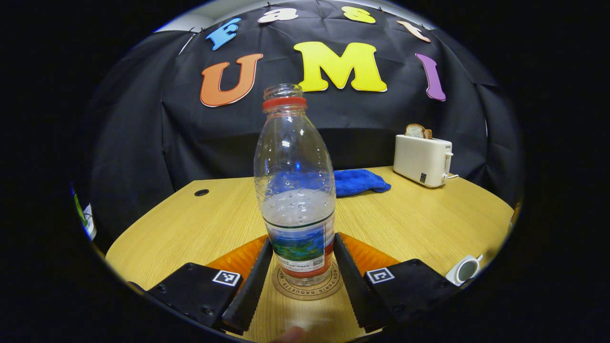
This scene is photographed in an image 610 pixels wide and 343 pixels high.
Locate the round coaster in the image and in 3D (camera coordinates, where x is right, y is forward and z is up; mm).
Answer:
(334, 286), at (32, 117, -134)

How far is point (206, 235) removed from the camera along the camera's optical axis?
0.21m

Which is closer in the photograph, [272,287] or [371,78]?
[272,287]

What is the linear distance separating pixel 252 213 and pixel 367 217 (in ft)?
0.74

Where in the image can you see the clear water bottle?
[295, 190]

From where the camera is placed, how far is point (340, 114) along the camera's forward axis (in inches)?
17.74

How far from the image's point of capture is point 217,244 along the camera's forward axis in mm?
194

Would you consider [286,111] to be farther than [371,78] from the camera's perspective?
No

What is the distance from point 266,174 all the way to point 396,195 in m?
0.33

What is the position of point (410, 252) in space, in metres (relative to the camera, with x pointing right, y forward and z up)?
(0.147, 0.146, -0.122)

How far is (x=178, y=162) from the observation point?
523mm

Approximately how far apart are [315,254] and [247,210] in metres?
0.24

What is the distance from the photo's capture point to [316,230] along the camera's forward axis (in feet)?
0.32

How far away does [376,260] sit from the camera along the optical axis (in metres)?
0.08

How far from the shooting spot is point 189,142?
493 mm

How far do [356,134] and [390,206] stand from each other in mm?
306

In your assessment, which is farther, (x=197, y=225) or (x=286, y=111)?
(x=197, y=225)

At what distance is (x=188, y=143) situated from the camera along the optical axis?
1.625 ft

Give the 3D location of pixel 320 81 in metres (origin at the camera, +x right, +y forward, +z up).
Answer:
(0.053, 0.417, 0.354)
